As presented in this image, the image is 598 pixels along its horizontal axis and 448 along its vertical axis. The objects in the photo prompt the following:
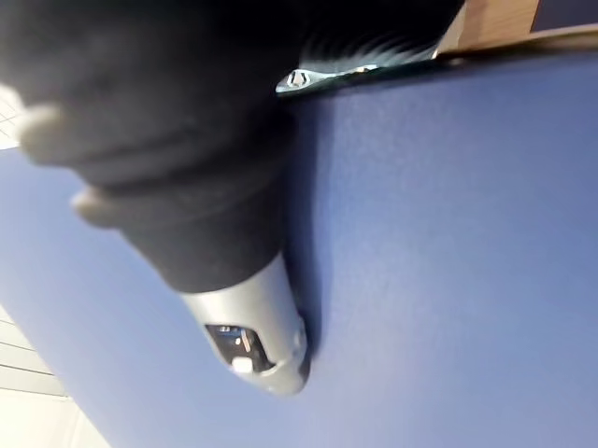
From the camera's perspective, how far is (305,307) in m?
0.10

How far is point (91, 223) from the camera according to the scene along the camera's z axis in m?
0.07

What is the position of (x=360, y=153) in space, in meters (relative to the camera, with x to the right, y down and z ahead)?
(0.015, -0.017, 0.061)

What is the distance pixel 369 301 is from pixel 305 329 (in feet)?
0.09

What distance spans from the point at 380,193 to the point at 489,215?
0.03m

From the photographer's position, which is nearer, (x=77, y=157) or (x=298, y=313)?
(x=77, y=157)

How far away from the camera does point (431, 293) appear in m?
0.09

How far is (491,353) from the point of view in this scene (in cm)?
8.7

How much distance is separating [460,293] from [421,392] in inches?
1.84

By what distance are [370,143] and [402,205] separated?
0.055 ft

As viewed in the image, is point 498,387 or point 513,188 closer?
point 513,188

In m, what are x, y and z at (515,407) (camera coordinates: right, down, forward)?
(0.075, 0.057, 0.093)

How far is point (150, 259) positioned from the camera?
7.3 centimetres

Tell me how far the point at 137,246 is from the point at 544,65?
9.3 cm

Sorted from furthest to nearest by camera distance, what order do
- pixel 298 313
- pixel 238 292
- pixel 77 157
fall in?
pixel 298 313, pixel 238 292, pixel 77 157

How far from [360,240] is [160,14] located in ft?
0.22

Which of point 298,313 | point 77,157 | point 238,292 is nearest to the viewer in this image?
point 77,157

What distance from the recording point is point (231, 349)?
0.09m

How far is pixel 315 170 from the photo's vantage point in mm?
67

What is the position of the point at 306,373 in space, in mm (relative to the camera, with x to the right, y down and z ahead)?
(6, 51, 105)

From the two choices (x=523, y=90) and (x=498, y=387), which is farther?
(x=498, y=387)

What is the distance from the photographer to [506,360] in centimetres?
8.6

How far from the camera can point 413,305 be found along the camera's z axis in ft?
0.29
